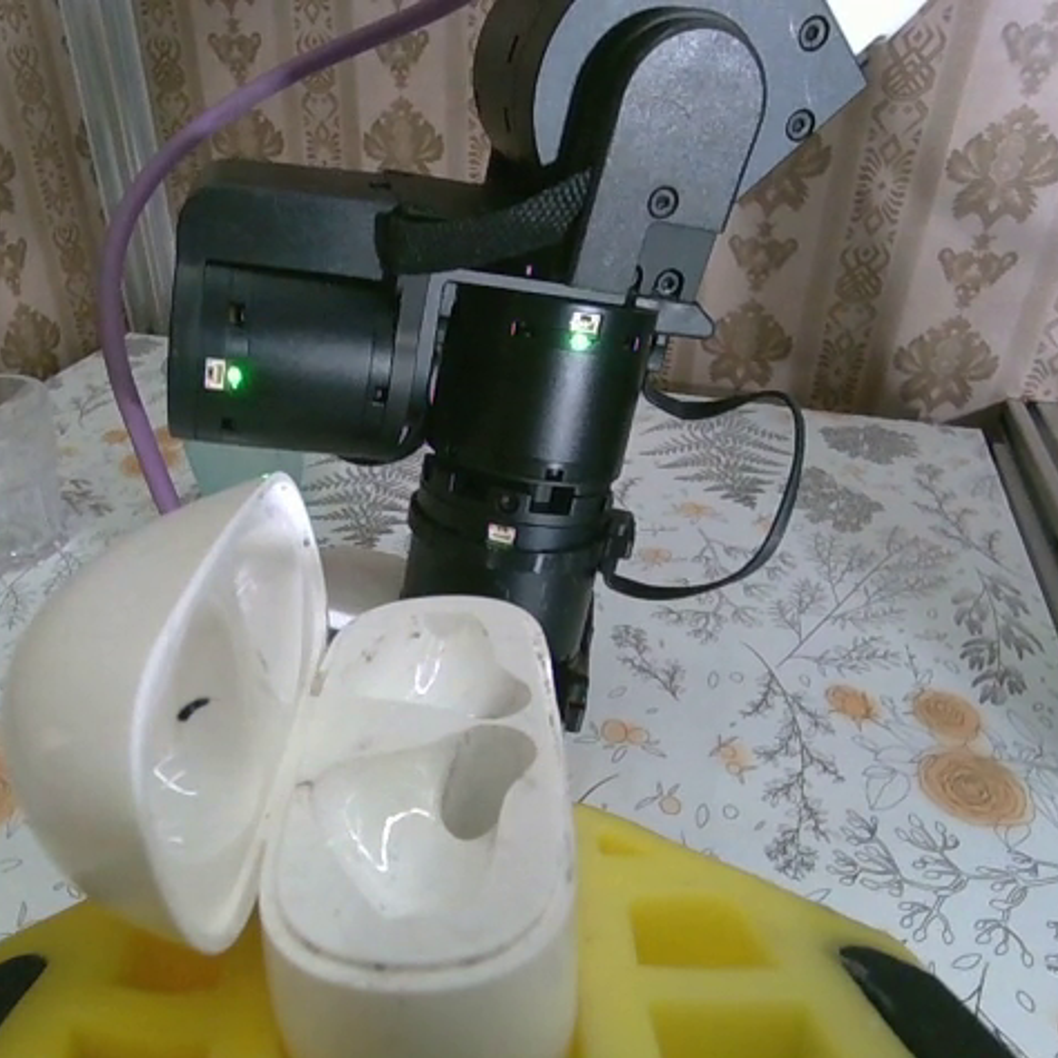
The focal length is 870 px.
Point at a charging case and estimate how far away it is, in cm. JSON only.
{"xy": [217, 760], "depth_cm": 6.0}
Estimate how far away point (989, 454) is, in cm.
58.2
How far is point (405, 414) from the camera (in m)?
0.22
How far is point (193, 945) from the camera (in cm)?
5.4
